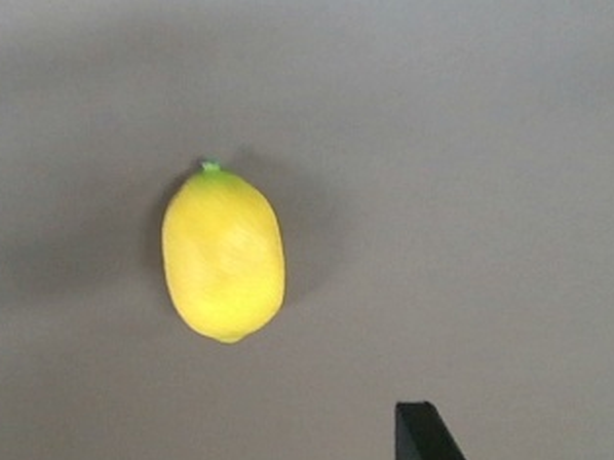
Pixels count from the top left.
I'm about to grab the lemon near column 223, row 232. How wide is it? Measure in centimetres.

~5.9 cm.

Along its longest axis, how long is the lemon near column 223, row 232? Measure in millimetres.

~91 mm.

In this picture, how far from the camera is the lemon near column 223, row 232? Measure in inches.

~14.2 in.

